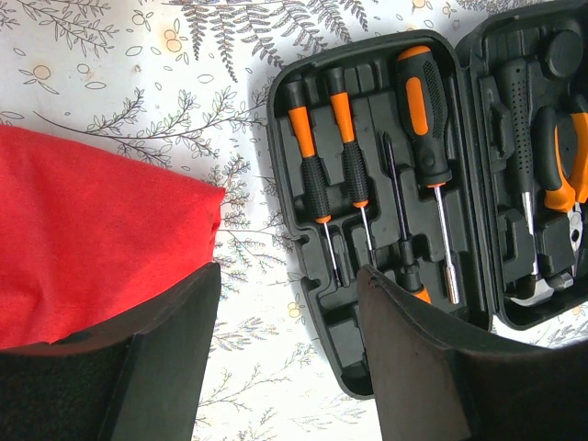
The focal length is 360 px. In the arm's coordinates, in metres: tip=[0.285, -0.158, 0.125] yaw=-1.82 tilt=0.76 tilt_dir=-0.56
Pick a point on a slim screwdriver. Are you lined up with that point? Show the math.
Slim screwdriver: at (354, 165)
Where the gripper would land if lowered straight down: (244, 226)
Gap right in the picture ≈ 0.070 m
Gap up in the picture ≈ 0.044 m
Picture right, in the arm's axes = (cos(yaw), sin(yaw)) = (cos(-1.82), sin(-1.82)) = (-0.247, -0.969)
Picture up, in the arm's axes = (-sin(yaw), cos(yaw)) = (0.969, -0.247)
Move = gap right × picture right + gap up × picture up = 0.070 × (-0.247, -0.969) + 0.044 × (0.969, -0.247) = (0.025, -0.079) m
New position = tip + move = (0.285, -0.158) + (0.025, -0.079) = (0.310, -0.237) m
Distance to move = √(0.025² + (-0.079)²) = 0.083 m
Lined up (within 0.02 m)? 0.083 ≥ 0.02, so no
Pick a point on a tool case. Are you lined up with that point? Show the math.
Tool case: at (492, 248)
Where the gripper would land if lowered straight down: (244, 226)
Gap right in the picture ≈ 0.192 m
Gap up in the picture ≈ -0.020 m
Picture right, in the arm's axes = (cos(yaw), sin(yaw)) = (cos(-1.82), sin(-1.82)) = (-0.247, -0.969)
Picture up, in the arm's axes = (-sin(yaw), cos(yaw)) = (0.969, -0.247)
Move = gap right × picture right + gap up × picture up = 0.192 × (-0.247, -0.969) + (-0.020) × (0.969, -0.247) = (-0.067, -0.181) m
New position = tip + move = (0.285, -0.158) + (-0.067, -0.181) = (0.218, -0.339) m
Distance to move = √((-0.067)² + (-0.181)²) = 0.193 m
Lined up (within 0.02 m)? 0.193 ≥ 0.02, so no
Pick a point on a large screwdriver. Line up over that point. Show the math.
Large screwdriver: at (421, 94)
Where the gripper would land if lowered straight down: (244, 226)
Gap right in the picture ≈ 0.114 m
Gap up in the picture ≈ 0.092 m
Picture right, in the arm's axes = (cos(yaw), sin(yaw)) = (cos(-1.82), sin(-1.82)) = (-0.247, -0.969)
Picture up, in the arm's axes = (-sin(yaw), cos(yaw)) = (0.969, -0.247)
Move = gap right × picture right + gap up × picture up = 0.114 × (-0.247, -0.969) + 0.092 × (0.969, -0.247) = (0.061, -0.133) m
New position = tip + move = (0.285, -0.158) + (0.061, -0.133) = (0.346, -0.291) m
Distance to move = √(0.061² + (-0.133)²) = 0.146 m
Lined up before moving (within 0.02 m)? 0.146 ≥ 0.02, so no
